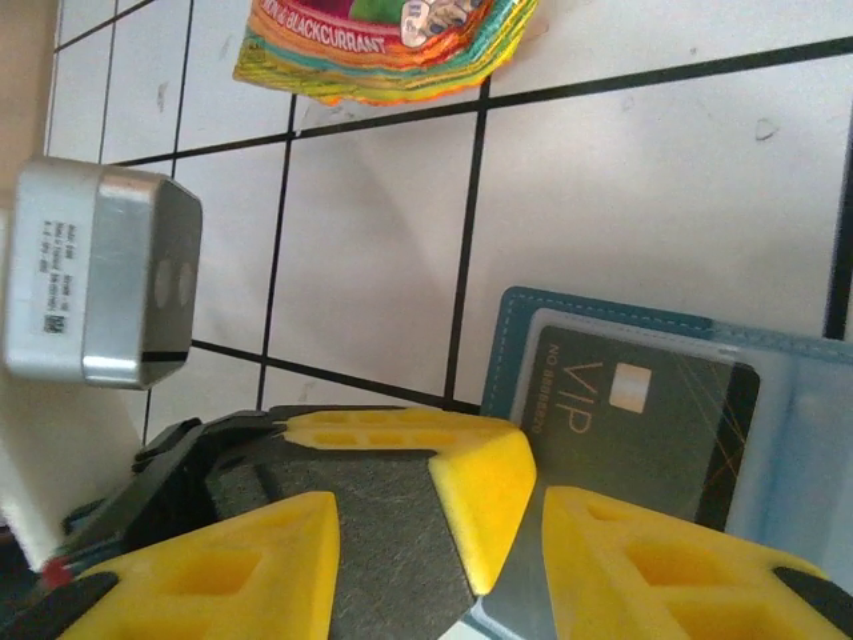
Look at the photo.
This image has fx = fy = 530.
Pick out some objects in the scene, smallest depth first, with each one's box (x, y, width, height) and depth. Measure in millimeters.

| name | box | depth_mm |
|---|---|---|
| blue card holder | [482, 288, 371, 296] | 111 |
| black VIP card | [521, 325, 239, 206] | 125 |
| colorful snack packet | [235, 0, 302, 104] | 162 |

